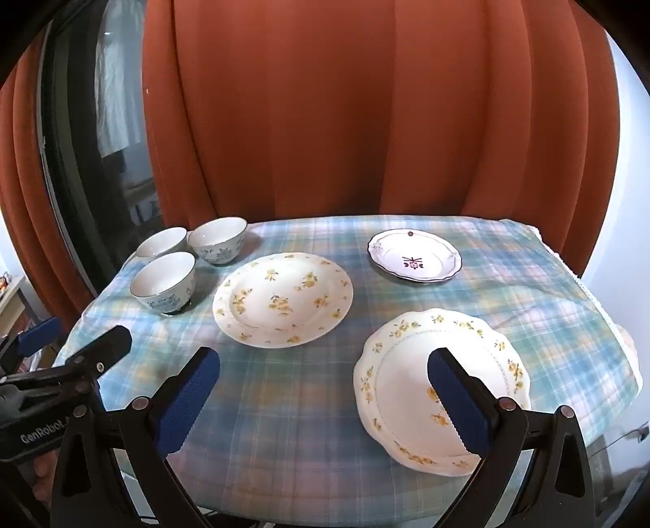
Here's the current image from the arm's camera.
Please give distance of the spot at 391,284 from the spot at 350,460. (Unit: inches) 11.2
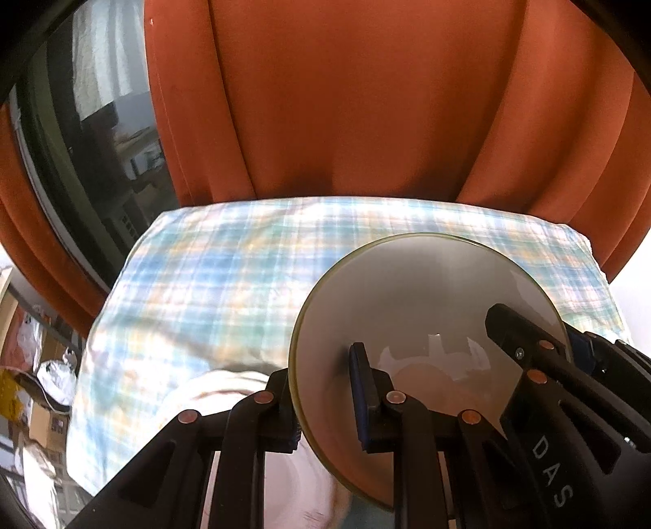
Please give distance of the spot at 214,446 from the spot at 202,197. (Unit: inches) 21.1
